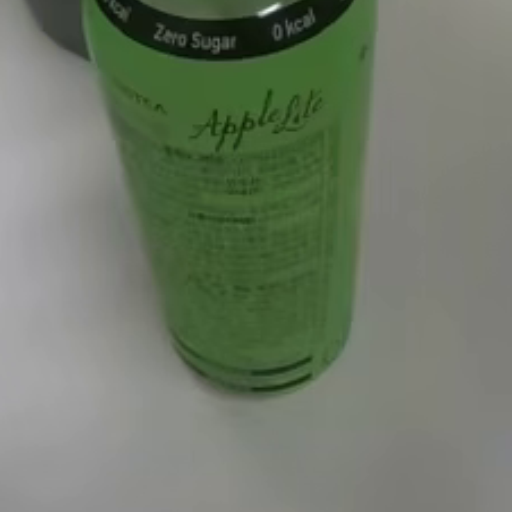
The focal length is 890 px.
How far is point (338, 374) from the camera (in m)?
0.291
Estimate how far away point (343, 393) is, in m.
0.287
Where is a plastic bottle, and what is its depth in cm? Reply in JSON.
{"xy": [232, 96], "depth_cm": 17.0}
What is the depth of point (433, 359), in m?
0.292
